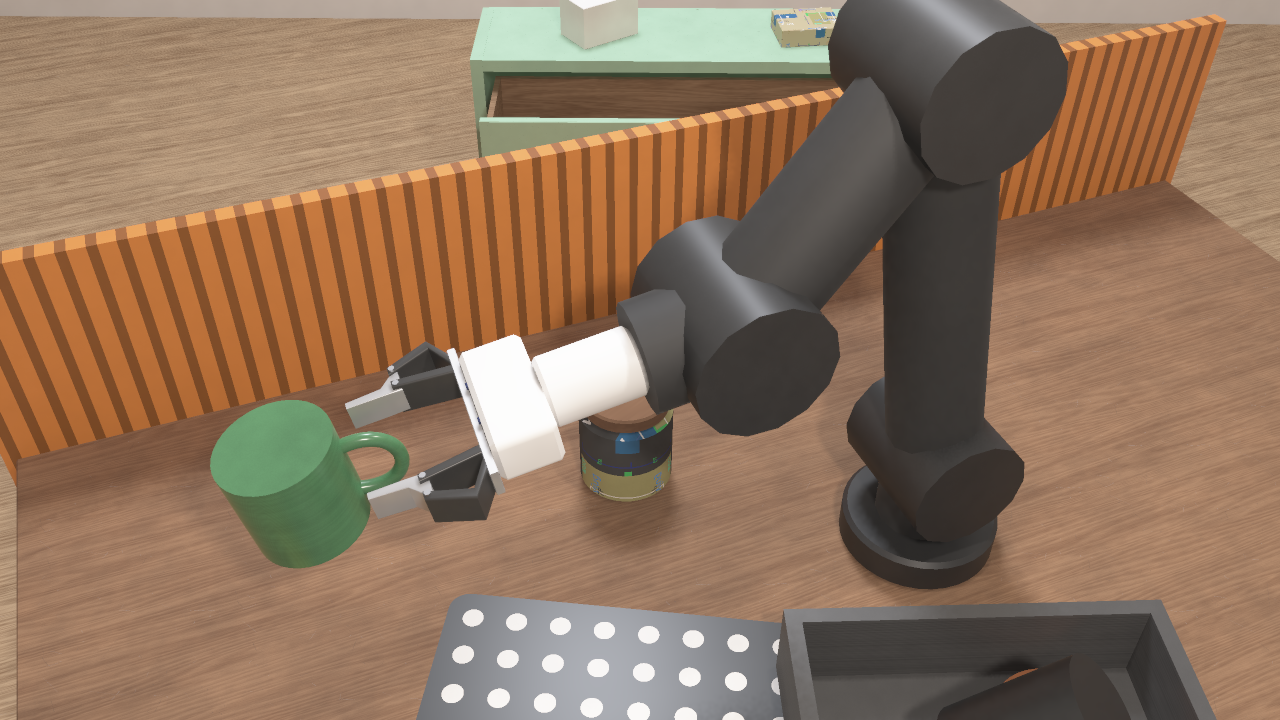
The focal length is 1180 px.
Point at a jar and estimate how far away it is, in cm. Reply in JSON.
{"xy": [626, 451], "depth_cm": 106.0}
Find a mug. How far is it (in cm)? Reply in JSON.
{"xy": [299, 481], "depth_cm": 71.7}
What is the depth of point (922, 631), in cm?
92.6
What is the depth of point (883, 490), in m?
1.03
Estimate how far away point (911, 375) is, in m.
0.91
